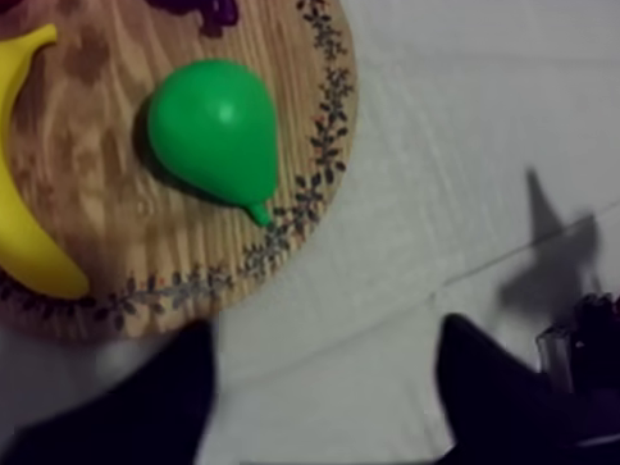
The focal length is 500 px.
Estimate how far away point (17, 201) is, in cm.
20.7
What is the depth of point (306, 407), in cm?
31.1
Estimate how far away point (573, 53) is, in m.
0.517
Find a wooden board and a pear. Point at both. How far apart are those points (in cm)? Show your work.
Wooden board: pixel (103, 206), depth: about 26.3 cm
Pear: pixel (214, 128), depth: about 24.0 cm
Gap in the image plane: about 8.0 cm
Depth gap = 26.3 - 24.0 = 2.3 cm
Straight-line distance = sqrt(gap in the image plane^2 + depth gap^2) = sqrt(8.0^2 + 2.3^2) = 8.3 cm
